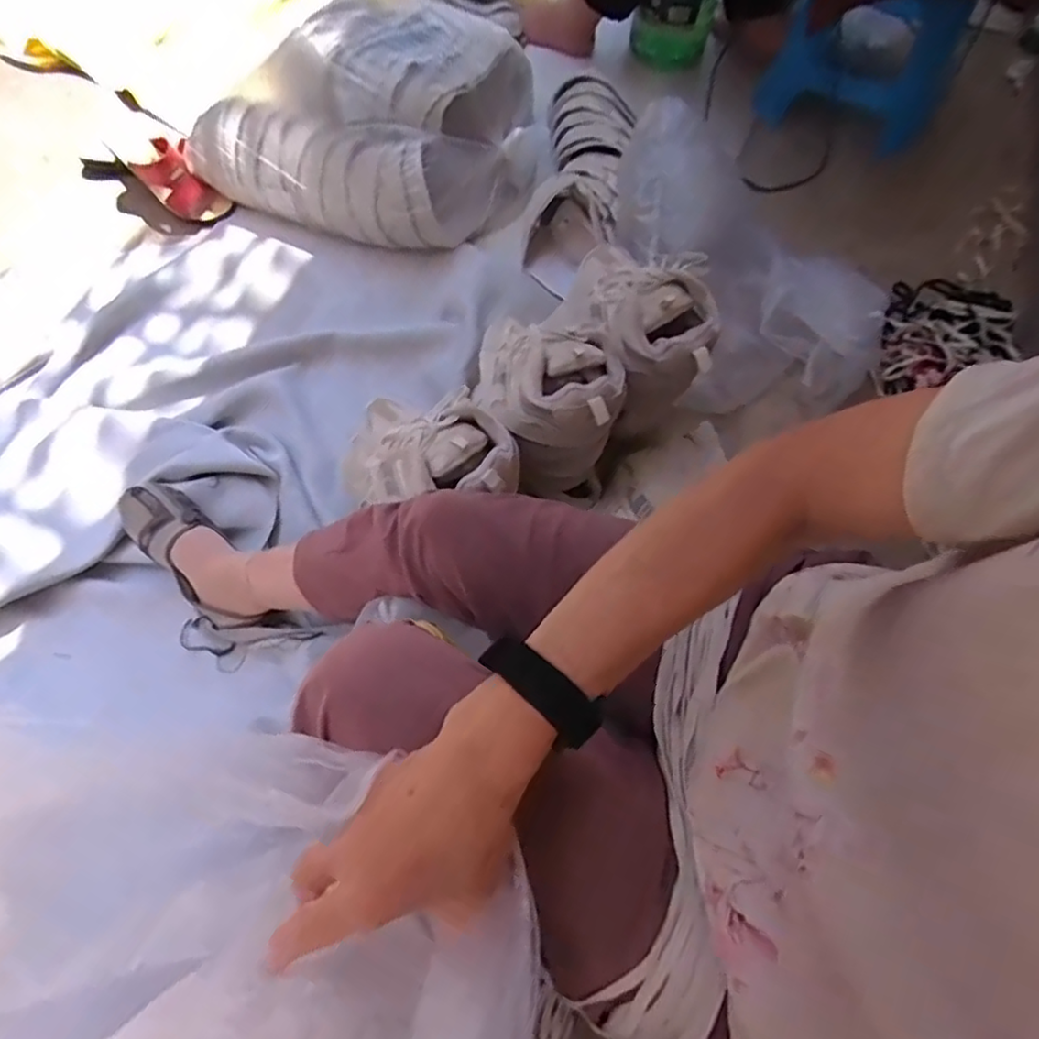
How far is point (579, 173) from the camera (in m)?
1.020
